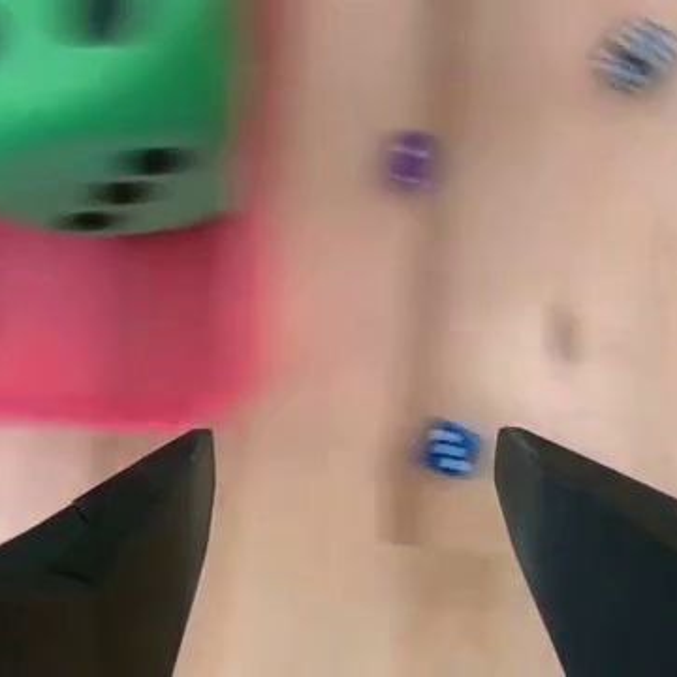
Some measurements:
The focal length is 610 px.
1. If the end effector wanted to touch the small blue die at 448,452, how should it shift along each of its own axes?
3.1 centimeters right, then 3.3 centimeters down, then 5.7 centimeters forward
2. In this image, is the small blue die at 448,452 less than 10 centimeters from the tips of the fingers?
yep
